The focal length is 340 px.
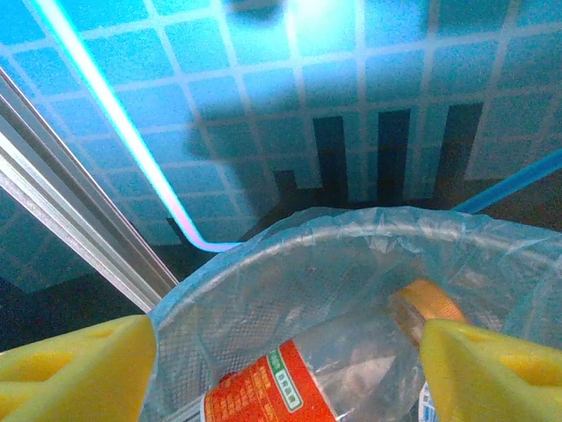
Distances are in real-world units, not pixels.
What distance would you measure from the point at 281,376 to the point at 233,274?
0.190 ft

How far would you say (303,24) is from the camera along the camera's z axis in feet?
0.609

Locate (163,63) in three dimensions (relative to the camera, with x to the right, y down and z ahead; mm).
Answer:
(-73, -92, 212)

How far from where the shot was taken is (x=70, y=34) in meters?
0.203

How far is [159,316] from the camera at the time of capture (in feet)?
0.541

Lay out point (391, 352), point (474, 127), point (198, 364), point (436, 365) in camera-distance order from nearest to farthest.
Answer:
1. point (436, 365)
2. point (391, 352)
3. point (198, 364)
4. point (474, 127)

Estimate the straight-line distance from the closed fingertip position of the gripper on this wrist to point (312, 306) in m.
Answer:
0.111

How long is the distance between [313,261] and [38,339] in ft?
0.840

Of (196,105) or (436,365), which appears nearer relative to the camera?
(436,365)

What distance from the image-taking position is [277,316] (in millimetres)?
202

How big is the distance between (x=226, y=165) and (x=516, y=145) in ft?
0.680

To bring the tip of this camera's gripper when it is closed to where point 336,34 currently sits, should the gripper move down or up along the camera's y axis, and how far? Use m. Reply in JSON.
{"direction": "up", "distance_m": 0.131}

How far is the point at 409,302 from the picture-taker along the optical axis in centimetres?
15.2

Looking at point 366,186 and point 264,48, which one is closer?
point 264,48

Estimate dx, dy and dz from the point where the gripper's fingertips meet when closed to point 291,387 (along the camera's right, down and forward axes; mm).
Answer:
(3, 36, 43)

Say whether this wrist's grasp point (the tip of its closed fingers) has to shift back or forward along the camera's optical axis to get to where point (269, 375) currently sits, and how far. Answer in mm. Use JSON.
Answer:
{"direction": "forward", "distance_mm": 51}

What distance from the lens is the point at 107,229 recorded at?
1.055 ft

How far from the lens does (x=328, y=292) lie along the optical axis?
7.68 inches

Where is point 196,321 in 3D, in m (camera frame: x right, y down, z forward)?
(-0.044, 0.057, 0.177)

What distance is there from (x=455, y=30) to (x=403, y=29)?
0.088ft

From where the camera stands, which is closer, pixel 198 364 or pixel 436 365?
pixel 436 365

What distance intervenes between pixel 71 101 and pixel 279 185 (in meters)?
0.164

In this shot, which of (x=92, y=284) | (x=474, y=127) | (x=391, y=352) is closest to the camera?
(x=391, y=352)

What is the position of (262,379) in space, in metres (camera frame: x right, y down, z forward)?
(-0.008, 0.071, 0.144)

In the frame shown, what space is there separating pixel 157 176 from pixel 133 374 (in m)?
0.229

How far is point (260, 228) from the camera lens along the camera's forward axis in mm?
330

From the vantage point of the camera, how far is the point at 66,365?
69mm
